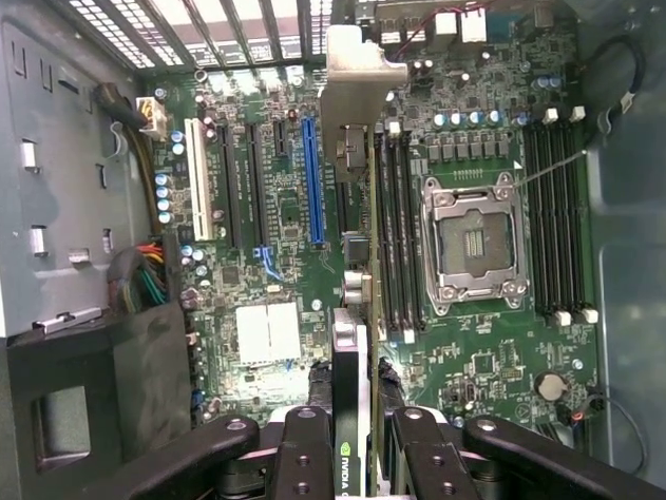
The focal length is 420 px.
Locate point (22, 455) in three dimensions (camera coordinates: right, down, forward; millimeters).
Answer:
(-123, 82, 163)

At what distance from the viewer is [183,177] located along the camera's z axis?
0.303 meters

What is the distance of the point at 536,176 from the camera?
10.98 inches

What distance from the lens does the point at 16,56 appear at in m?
0.183

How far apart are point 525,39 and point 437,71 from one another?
0.068 m

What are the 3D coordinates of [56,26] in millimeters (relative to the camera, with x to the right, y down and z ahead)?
(-142, -115, 213)

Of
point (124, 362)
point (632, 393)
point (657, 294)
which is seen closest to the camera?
point (124, 362)

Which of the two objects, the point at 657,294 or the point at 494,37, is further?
the point at 494,37

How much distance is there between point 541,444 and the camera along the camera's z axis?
9.0 cm

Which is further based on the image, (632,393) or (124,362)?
(632,393)

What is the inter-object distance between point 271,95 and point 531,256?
0.228m

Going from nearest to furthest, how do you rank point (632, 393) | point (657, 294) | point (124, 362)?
1. point (124, 362)
2. point (657, 294)
3. point (632, 393)

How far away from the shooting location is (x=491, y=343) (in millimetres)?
313

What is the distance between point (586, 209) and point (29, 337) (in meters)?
0.355

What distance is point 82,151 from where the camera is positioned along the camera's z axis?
0.228 m

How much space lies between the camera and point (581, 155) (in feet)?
1.020

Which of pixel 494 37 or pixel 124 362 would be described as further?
pixel 494 37

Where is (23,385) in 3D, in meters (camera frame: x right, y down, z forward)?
(-0.123, 0.054, 0.163)

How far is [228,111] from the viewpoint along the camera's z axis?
305 mm

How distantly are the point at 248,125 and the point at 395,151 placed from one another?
0.107 m

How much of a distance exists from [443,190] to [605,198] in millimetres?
117

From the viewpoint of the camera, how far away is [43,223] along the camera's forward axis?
7.51 inches

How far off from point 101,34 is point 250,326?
0.676ft
